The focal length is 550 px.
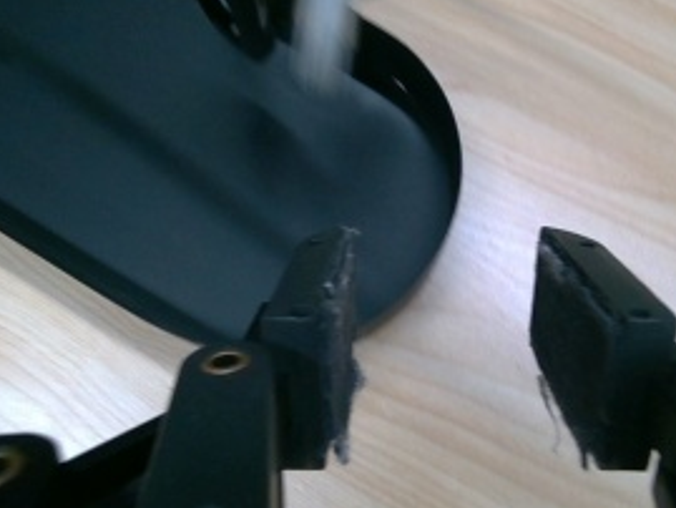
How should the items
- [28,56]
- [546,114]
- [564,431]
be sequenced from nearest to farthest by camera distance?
[564,431], [546,114], [28,56]

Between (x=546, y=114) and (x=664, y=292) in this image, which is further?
(x=546, y=114)

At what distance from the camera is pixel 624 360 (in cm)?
6.9

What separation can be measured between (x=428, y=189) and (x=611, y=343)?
0.584 feet

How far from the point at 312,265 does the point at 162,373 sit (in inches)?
6.32

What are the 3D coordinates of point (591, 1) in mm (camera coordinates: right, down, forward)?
(133, -133, 271)

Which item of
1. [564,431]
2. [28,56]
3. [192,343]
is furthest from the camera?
[28,56]

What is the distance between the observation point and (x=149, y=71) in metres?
0.269

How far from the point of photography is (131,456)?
0.069 meters

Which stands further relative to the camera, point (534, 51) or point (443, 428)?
point (534, 51)

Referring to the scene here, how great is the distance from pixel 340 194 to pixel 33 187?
0.135 metres

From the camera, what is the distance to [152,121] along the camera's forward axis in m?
0.261

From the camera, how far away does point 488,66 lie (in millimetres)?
263

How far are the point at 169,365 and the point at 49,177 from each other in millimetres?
103

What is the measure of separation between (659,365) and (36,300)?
241 millimetres

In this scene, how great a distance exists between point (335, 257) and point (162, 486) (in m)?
0.046

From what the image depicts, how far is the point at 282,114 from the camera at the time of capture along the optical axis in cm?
25.8

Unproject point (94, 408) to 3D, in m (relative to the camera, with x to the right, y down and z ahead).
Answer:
(-0.095, 0.061, 0.227)

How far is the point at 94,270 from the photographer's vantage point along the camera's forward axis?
9.58 inches

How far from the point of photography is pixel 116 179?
0.254 m

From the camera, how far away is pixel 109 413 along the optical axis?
225 mm

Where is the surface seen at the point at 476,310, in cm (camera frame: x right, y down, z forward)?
(5.9, 2.4, 22.7)

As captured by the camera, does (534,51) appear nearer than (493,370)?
No
